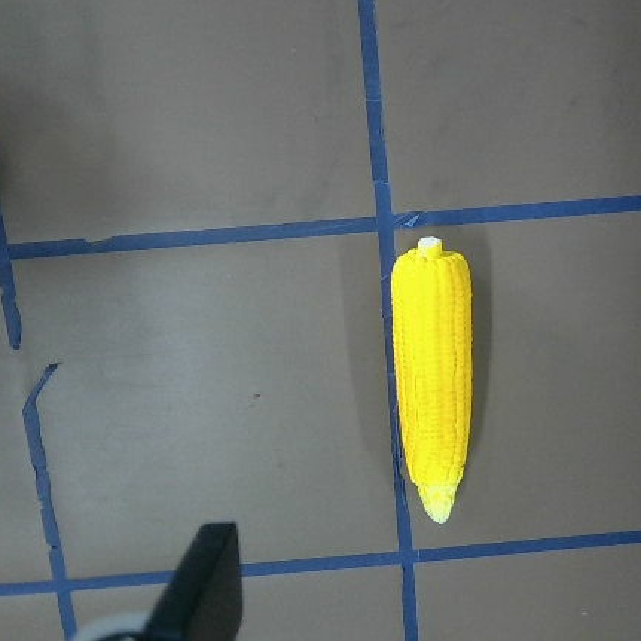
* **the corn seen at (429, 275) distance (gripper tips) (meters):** 0.25
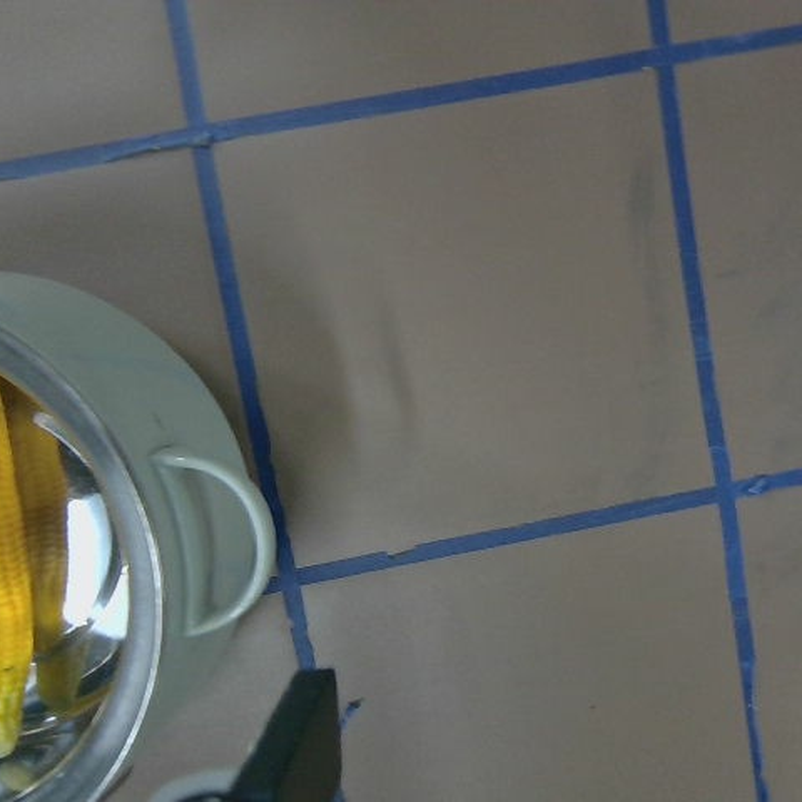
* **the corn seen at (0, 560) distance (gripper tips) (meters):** 0.29
